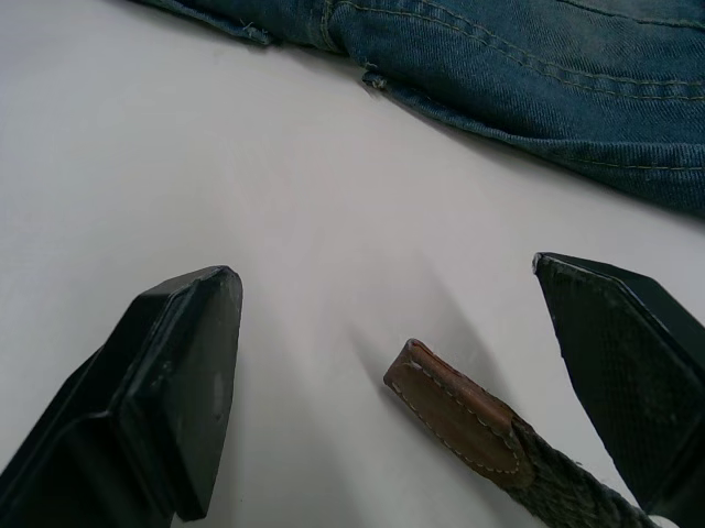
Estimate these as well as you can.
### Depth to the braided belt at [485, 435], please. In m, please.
The braided belt at [485, 435] sits 0.093 m from the camera.

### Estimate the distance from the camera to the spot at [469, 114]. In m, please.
The spot at [469, 114] sits 0.180 m from the camera.

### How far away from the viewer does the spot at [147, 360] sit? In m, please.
The camera sees the spot at [147, 360] at a depth of 0.060 m.

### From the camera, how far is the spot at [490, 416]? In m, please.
The camera sees the spot at [490, 416] at a depth of 0.088 m.

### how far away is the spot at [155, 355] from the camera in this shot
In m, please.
The camera sees the spot at [155, 355] at a depth of 0.061 m.

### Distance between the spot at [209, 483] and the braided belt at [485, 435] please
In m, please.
The estimated distance from the braided belt at [485, 435] to the spot at [209, 483] is 0.057 m.

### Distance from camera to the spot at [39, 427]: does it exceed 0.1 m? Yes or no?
no

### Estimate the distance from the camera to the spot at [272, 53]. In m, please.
The estimated depth of the spot at [272, 53] from the camera is 0.217 m.

